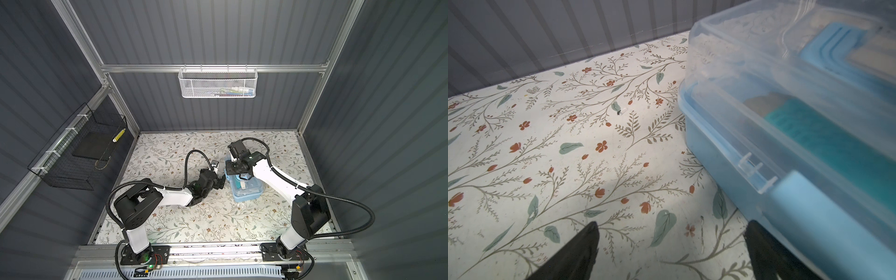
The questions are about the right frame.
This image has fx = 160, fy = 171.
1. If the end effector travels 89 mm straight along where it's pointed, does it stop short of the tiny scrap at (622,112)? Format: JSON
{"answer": true}
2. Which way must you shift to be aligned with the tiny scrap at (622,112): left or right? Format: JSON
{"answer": "left"}
